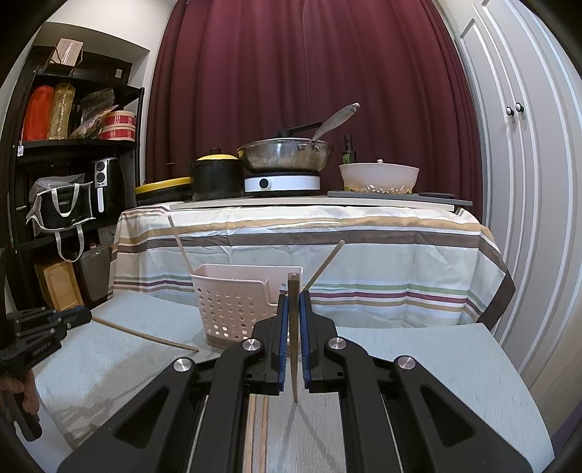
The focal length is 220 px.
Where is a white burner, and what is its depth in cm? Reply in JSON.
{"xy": [265, 183], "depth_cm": 62.2}
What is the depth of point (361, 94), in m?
0.83
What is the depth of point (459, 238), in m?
0.40
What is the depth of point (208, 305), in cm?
35.5
